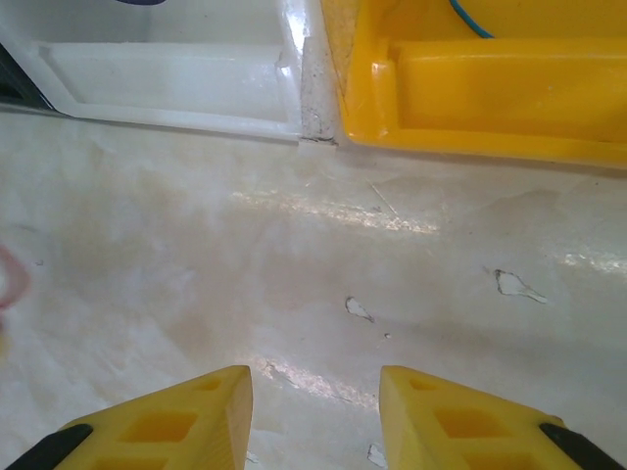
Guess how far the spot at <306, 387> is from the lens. It's 14.9cm away.
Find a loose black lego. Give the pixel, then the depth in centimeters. The camera can't see the loose black lego from here.
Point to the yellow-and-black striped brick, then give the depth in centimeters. I can't answer that: there isn't a yellow-and-black striped brick in the photo.
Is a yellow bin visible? Yes
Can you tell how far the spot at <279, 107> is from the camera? It's 10.9cm away.
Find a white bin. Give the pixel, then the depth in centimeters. <167, 73>, 11.7cm
